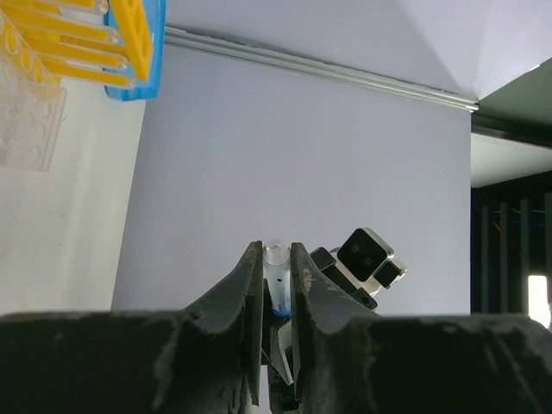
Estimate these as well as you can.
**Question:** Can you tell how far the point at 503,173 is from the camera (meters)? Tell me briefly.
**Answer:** Maybe 2.120 m.

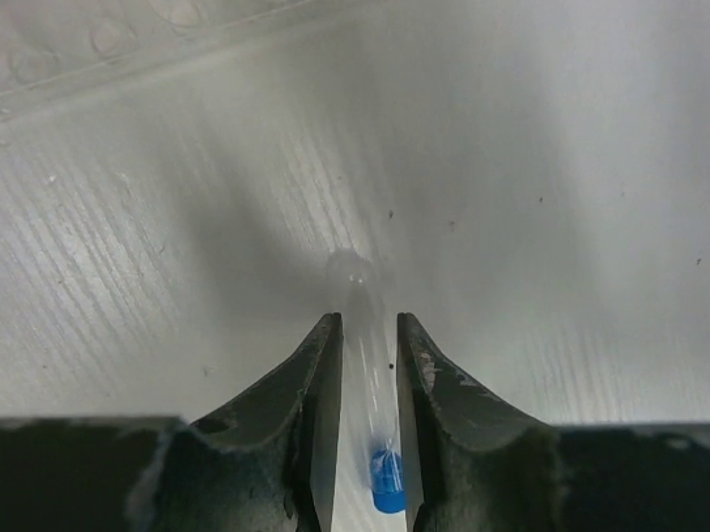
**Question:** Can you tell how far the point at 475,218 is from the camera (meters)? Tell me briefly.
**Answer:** Maybe 0.161 m.

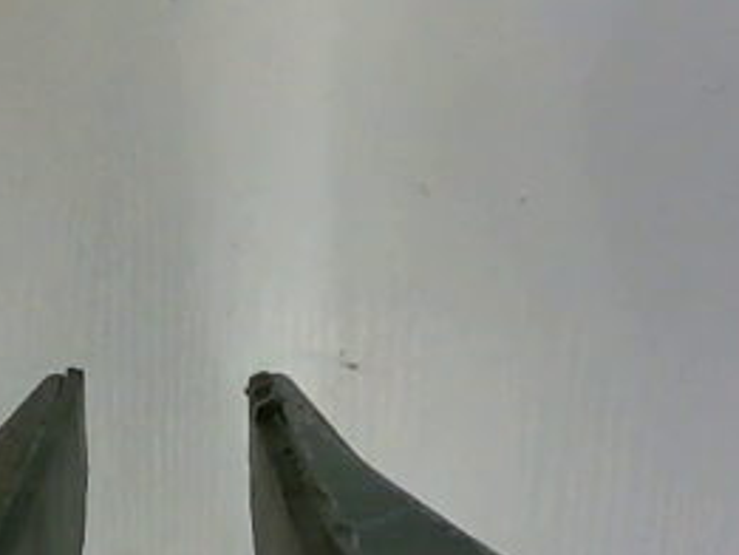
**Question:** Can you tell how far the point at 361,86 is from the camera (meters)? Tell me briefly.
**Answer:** Maybe 0.293 m.

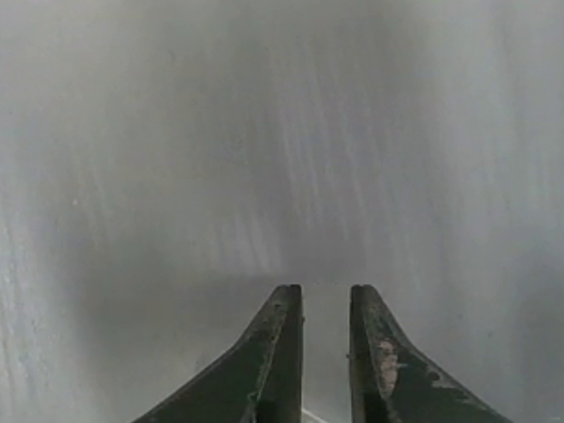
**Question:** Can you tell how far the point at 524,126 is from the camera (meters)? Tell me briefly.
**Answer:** Maybe 0.168 m.

